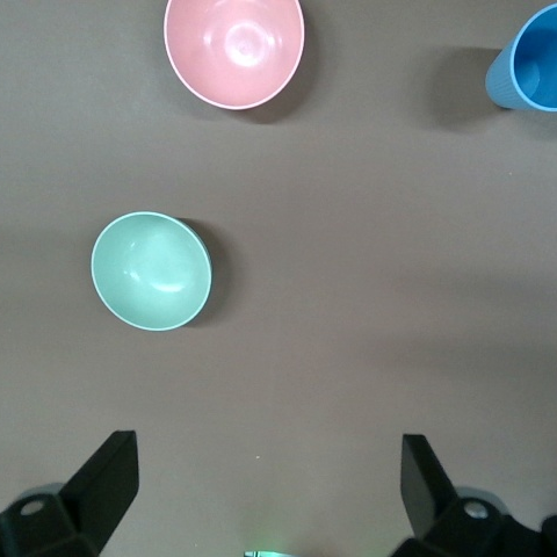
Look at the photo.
Operator: What forward distance along the tool axis separates the fingertips from the green bowl near (152, 273)?
1) 835 mm 2) 388 mm
Robot: 2) 388 mm
Operator: Shift needed to aim at the green bowl near (152, 273), excluding any forward motion?
1) right by 169 mm and down by 24 mm 2) left by 169 mm and up by 24 mm 3) left by 169 mm and down by 24 mm 4) right by 169 mm and up by 24 mm
Robot: 2) left by 169 mm and up by 24 mm
